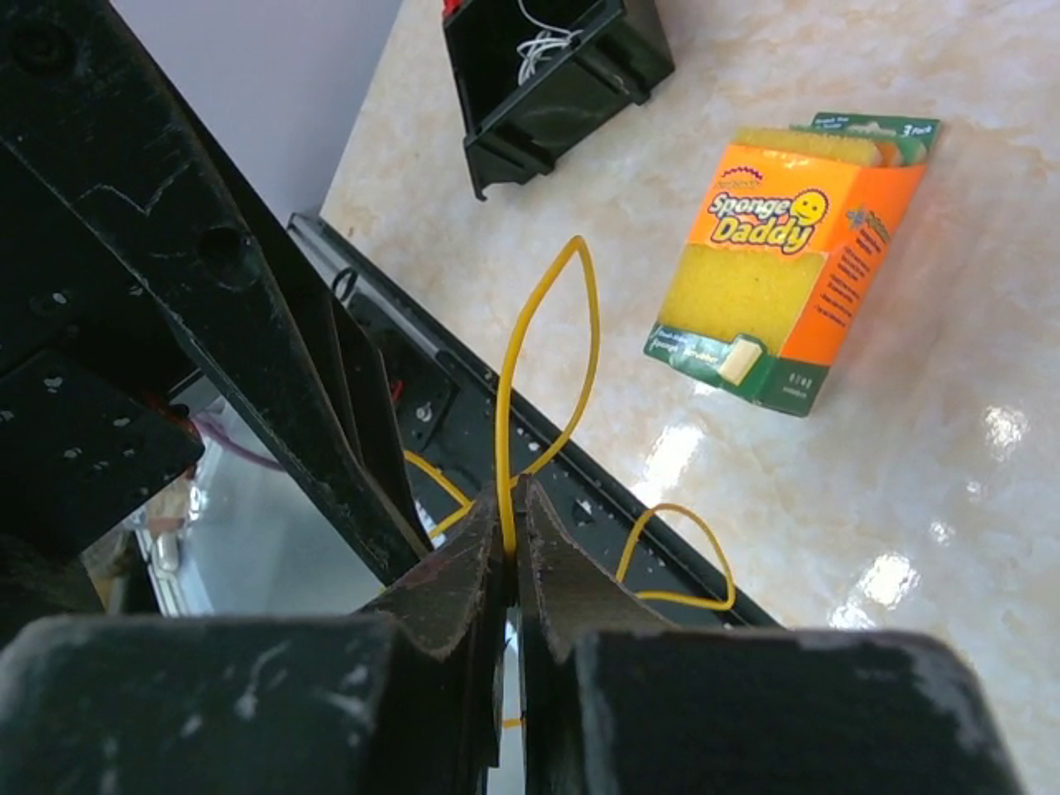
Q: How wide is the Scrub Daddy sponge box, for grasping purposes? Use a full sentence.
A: The Scrub Daddy sponge box is roughly 91 millimeters across.
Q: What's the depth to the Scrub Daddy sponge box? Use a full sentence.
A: The depth at the Scrub Daddy sponge box is 293 millimeters.
